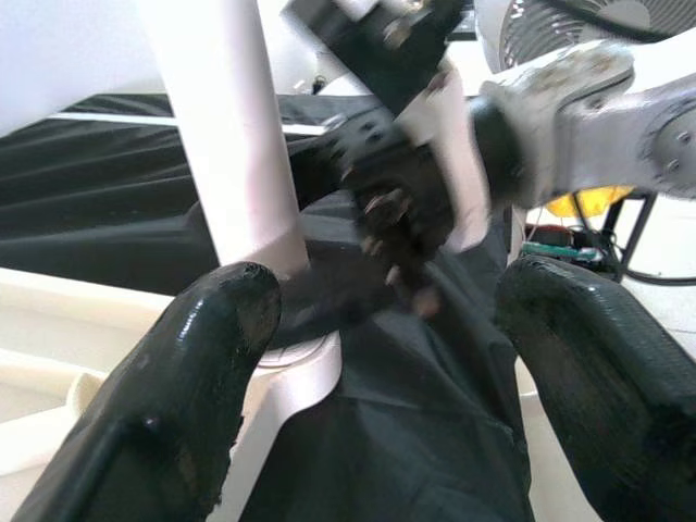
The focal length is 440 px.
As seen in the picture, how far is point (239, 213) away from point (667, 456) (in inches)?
5.80

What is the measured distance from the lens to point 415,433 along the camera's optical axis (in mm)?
231

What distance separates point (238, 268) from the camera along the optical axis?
3.74 inches

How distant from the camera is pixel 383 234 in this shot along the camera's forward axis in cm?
17.2

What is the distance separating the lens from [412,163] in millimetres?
156

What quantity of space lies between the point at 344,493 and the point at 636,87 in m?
0.21

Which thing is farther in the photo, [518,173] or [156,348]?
[518,173]

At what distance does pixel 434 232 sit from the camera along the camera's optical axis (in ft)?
0.56

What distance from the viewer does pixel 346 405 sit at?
0.806 ft

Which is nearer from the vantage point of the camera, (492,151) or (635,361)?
(635,361)

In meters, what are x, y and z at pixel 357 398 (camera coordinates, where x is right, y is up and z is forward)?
(0.003, -0.078, 0.248)

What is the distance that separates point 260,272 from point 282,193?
0.08 m

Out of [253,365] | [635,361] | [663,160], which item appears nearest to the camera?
[635,361]

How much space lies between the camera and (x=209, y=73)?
145mm

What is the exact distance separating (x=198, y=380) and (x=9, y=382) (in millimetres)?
234

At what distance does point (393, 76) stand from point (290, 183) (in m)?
0.06

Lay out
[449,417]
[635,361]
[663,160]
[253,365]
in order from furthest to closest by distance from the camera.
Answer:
[449,417], [663,160], [253,365], [635,361]

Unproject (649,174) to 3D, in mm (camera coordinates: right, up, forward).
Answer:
(115, 33, 170)

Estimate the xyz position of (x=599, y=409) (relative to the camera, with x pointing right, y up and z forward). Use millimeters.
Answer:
(38, -23, 67)

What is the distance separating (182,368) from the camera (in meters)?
0.06

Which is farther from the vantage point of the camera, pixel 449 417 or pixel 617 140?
pixel 449 417

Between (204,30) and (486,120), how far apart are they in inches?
4.33

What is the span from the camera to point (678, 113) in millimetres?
157
